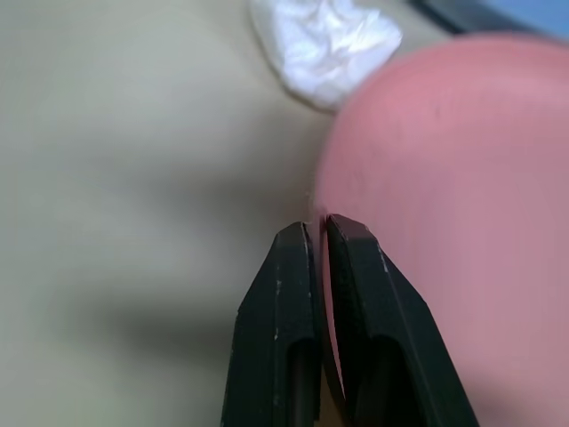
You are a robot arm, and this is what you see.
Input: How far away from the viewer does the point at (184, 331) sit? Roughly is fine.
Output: 10 cm
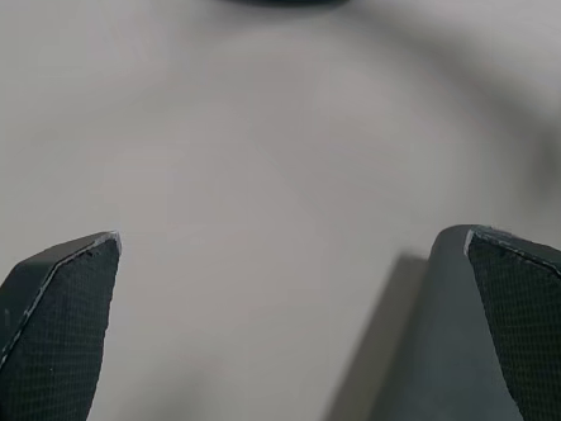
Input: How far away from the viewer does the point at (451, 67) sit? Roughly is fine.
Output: 34 cm
